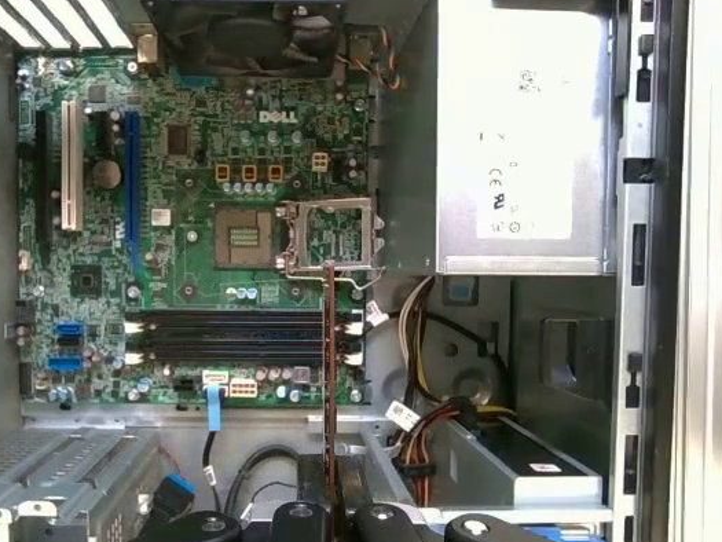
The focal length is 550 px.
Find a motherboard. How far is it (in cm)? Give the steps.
Position in the image: (190, 205)
Edge pixels: (20, 226), (377, 241)
Span in the image = sqrt((377 - 20)^2 + (241 - 226)^2) = 357 px
Real span ≈ 24.7 cm
Depth = focal length * real span / span in the image = 550 * 24.7 / 357 = 38.1 cm
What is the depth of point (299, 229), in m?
0.373
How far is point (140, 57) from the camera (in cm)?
34.9
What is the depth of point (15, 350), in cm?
37.9
